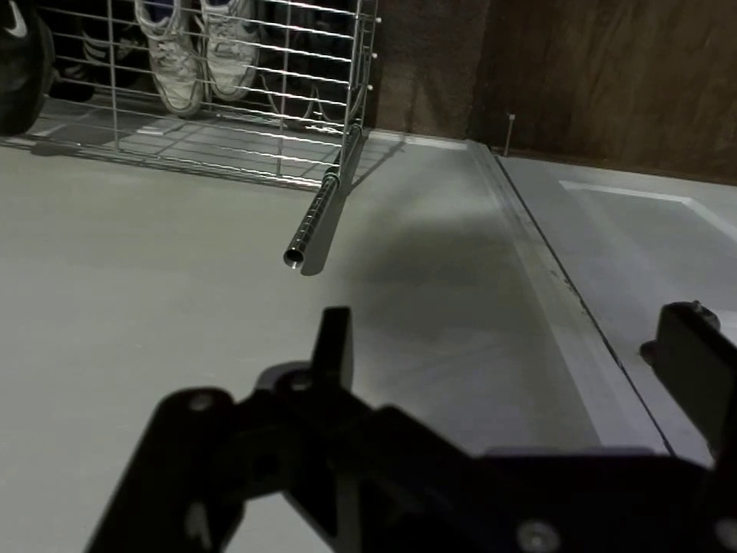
### Estimate how far from the lens the point at (719,117) is.
144.2 centimetres

### Is the point at (348,266) in front of the point at (513,25), as seen from the camera?
yes

### From where the camera sits, does the point at (421,293) lie nearer than the point at (120,362)?
no

### From where the camera sits, does the point at (289,181) lie nearer than the point at (1,264)?
no

### Please compute the straight-line distance between the point at (289,181) and the point at (719,117).
119.9 centimetres

